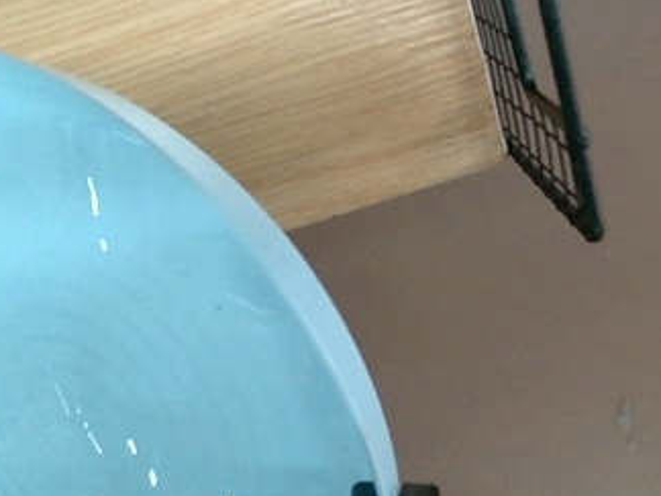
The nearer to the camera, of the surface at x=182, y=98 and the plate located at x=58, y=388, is the plate located at x=58, y=388.
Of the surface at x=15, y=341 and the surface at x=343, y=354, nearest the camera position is the surface at x=343, y=354.
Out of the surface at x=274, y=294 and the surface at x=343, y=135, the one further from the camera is the surface at x=343, y=135.
